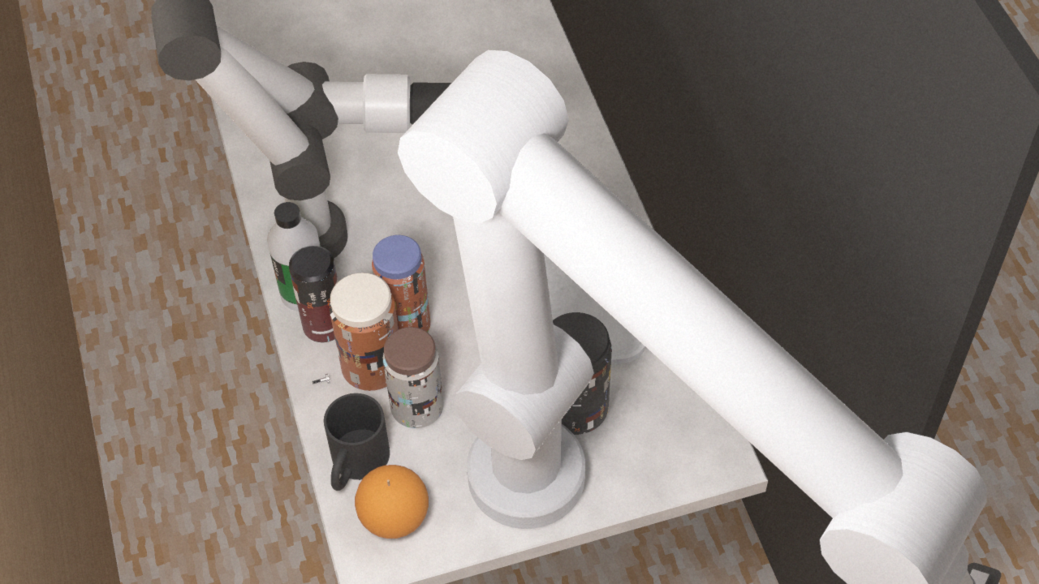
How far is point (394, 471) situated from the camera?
1.754 meters

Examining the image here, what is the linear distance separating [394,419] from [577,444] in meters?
0.224

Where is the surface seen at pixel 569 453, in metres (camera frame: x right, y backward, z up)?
(0.057, -1.807, -0.183)

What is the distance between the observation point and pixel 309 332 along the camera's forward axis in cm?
192.5

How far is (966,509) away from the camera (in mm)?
1337

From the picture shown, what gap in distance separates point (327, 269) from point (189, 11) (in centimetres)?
33.9

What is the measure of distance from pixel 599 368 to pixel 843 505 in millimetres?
471

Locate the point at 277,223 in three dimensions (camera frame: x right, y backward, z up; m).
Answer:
(-0.283, -1.859, 0.080)

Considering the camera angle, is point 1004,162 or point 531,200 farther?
point 1004,162

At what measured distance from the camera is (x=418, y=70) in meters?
2.202

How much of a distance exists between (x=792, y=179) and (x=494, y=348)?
0.634 meters

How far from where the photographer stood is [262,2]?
228.5cm

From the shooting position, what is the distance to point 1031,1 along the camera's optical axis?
10.918 ft

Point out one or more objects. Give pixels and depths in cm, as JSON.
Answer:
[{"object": "jar", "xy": [413, 377], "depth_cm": 177.7}, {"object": "can", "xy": [314, 290], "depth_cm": 184.8}]

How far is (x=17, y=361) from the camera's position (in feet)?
7.002

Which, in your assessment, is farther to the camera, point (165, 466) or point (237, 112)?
point (165, 466)

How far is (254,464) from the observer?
2714 millimetres

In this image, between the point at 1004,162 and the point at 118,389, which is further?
the point at 118,389
